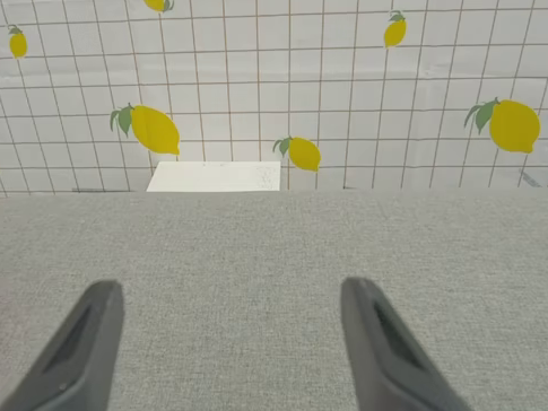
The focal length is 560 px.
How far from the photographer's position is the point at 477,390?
10.56 inches

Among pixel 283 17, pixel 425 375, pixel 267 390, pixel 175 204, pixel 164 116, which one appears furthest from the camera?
pixel 164 116

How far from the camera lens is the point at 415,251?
371 millimetres

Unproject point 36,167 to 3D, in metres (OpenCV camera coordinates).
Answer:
(-0.431, -0.072, 0.969)

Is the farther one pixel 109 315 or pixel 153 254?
pixel 153 254

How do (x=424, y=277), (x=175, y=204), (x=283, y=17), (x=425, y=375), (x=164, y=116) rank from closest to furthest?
(x=425, y=375) < (x=424, y=277) < (x=175, y=204) < (x=283, y=17) < (x=164, y=116)

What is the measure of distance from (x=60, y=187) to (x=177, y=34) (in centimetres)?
36.3

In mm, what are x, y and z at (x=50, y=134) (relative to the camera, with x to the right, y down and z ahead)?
(-390, -125, 936)

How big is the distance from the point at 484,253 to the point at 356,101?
576 millimetres

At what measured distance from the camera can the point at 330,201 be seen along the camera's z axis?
0.438 meters

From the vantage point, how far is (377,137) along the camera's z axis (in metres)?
0.941

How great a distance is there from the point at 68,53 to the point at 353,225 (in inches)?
25.62

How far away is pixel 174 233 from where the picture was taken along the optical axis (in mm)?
396

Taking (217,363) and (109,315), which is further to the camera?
(217,363)

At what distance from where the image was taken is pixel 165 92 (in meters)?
0.899

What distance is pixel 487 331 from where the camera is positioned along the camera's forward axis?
304mm

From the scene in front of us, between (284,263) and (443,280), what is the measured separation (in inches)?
3.81

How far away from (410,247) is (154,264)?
17.0 cm

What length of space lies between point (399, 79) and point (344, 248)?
58.0 centimetres

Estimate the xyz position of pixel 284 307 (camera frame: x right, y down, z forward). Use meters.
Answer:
(0.005, 0.059, 0.320)

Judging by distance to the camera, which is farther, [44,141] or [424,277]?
[44,141]

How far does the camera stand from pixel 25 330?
1.005 ft

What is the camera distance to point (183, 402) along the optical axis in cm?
26.0
